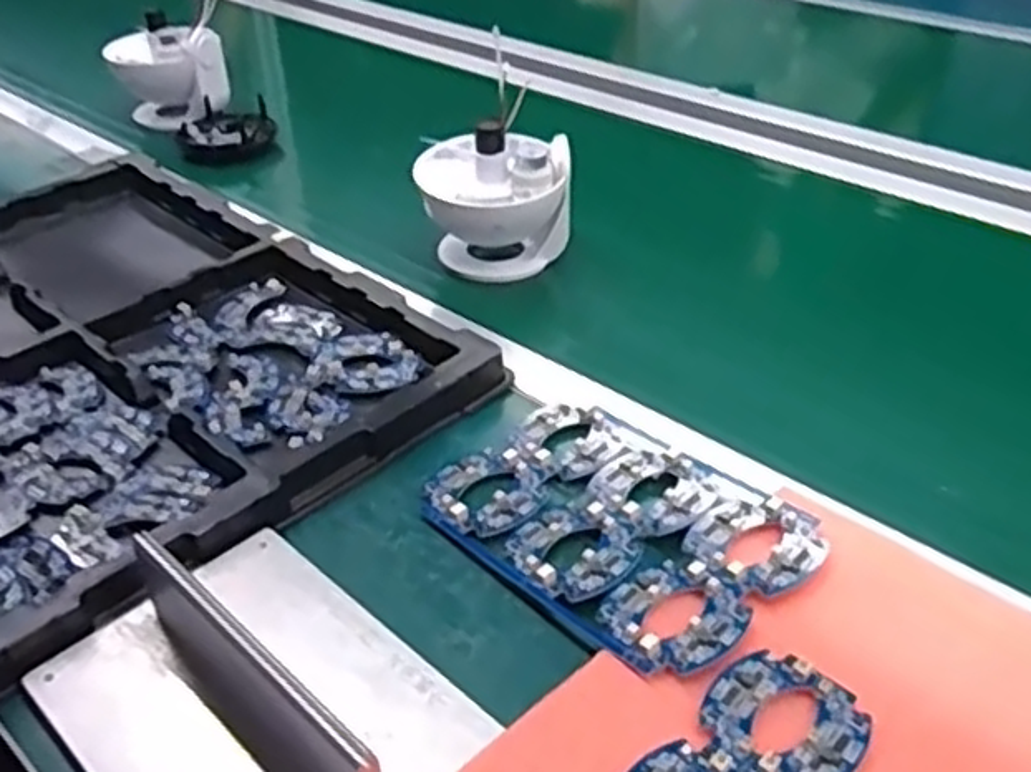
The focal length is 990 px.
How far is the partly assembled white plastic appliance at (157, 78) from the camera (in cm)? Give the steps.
Edges: (105, 62), (226, 63)
Physical size ≈ 13.1 cm
Size in the image = √((226 − 105)² + (63 − 62)²) = 121 px
Depth = focal length × physical size ÷ size in the image = 990 × 13.1 ÷ 121 = 107.2 cm
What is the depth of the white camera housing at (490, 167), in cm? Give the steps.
Edges: (493, 28), (564, 251)
Physical size ≈ 19.0 cm
Size in the image = √((564 − 493)² + (251 − 28)²) = 234 px
Depth = focal length × physical size ÷ size in the image = 990 × 19.0 ÷ 234 = 80.4 cm
